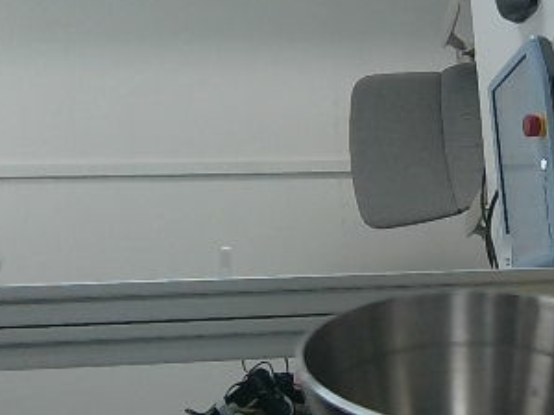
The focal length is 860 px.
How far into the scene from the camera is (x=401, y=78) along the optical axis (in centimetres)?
225.6

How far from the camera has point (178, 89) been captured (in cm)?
271.8

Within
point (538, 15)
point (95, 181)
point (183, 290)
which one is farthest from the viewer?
point (95, 181)

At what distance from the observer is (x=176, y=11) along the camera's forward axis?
9.073 feet

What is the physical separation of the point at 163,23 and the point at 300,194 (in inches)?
27.29

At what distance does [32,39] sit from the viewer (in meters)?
2.74

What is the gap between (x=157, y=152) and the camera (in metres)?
2.68

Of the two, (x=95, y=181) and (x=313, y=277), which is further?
(x=95, y=181)

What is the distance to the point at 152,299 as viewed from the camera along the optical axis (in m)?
0.65

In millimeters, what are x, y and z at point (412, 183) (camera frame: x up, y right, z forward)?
(60, 341, 2147)

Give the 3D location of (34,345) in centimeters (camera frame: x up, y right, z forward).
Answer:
(-9.9, -17.2, 65.1)

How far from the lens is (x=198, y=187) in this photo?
2.66 metres

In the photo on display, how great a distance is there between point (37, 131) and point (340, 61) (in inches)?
37.04

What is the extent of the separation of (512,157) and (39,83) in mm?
1888

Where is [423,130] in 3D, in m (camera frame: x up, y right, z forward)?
(0.201, 0.378, 2.195)

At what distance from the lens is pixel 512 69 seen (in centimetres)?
113.9

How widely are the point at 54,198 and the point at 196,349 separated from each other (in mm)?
2088

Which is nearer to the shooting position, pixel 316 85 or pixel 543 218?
pixel 543 218

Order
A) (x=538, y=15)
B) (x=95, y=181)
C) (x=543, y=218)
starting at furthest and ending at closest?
(x=95, y=181) → (x=538, y=15) → (x=543, y=218)

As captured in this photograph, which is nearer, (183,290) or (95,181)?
(183,290)

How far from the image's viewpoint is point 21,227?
263.5cm

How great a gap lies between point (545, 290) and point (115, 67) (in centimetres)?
224.4

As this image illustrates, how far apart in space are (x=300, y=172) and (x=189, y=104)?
401mm
